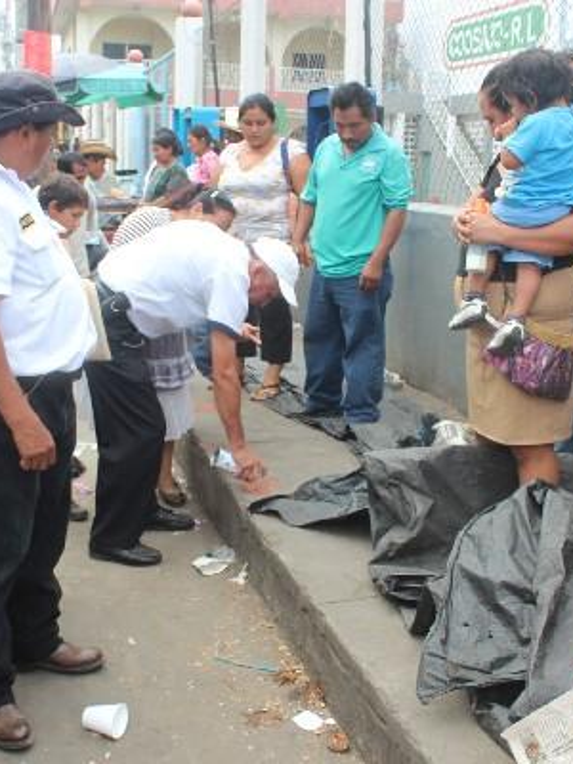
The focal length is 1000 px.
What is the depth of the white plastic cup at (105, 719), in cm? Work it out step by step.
Edge pixels: (80, 720), (129, 720)
Actual size ≈ 15.2 cm
Size in pixels = 129 - 80 = 49 px
Distance from the camera = focal length · actual size / size in pixels = 1000 · 15.2 / 49 = 310.2 cm
